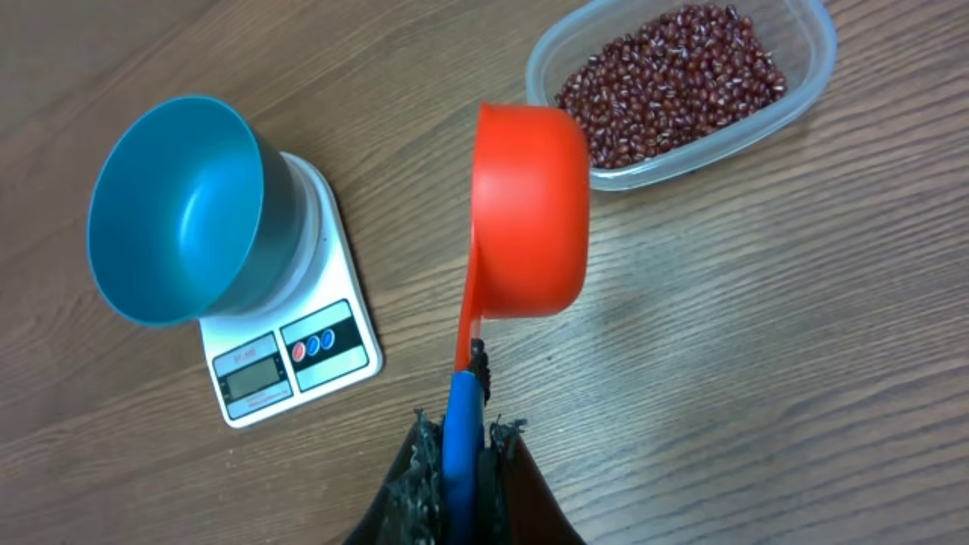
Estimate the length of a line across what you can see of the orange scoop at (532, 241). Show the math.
Actual size ≈ 2.7 cm
Edges: (471, 236), (587, 246)
Size in pixels = √((587 - 471)² + (246 - 236)²) = 116 px
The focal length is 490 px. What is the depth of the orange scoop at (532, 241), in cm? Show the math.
Distance from the camera = focal length · actual size / size in pixels = 490 · 2.7 / 116 = 11.4 cm
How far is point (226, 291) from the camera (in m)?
0.322
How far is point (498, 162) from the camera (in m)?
0.109
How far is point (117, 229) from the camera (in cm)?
38.3
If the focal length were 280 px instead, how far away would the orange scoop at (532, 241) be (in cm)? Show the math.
Distance from the camera = focal length · actual size / size in pixels = 280 · 2.7 / 116 = 6.5 cm
